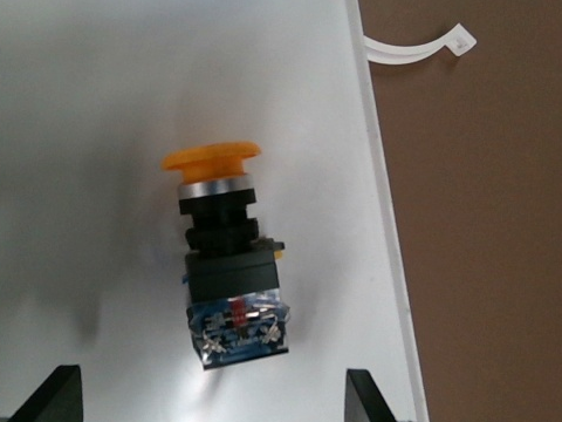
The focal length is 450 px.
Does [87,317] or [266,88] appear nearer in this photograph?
[87,317]

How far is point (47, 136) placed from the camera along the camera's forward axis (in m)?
0.180

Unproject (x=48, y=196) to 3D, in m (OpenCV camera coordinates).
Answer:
(-0.095, -0.006, 0.179)

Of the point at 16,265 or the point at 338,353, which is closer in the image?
the point at 16,265

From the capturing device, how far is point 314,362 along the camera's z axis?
0.194 meters

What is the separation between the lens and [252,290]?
16.5 centimetres

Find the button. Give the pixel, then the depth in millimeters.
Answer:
(220,256), 165 millimeters

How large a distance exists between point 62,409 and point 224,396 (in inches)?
2.88

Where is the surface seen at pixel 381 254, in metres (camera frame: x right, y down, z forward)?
(0.045, 0.020, 0.209)

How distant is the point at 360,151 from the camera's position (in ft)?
0.686

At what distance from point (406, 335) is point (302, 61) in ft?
0.435

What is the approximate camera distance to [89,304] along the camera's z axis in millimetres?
179

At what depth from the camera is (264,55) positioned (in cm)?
20.2

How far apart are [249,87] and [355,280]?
9.7 cm

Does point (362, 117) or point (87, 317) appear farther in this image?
point (362, 117)

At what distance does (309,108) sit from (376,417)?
0.132 m

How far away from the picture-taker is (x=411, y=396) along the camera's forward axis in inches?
8.02

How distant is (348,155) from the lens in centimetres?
20.8
